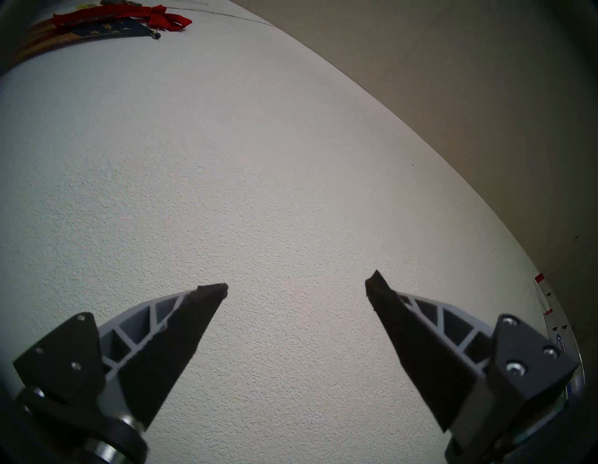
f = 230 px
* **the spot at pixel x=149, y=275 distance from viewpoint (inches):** 9.4
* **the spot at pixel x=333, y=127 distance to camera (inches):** 30.5
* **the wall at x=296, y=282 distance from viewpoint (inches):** 13.1
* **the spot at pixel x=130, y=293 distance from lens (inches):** 8.6
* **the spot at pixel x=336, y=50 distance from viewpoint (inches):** 59.0
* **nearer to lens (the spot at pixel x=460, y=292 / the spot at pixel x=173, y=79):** spot at pixel x=173, y=79
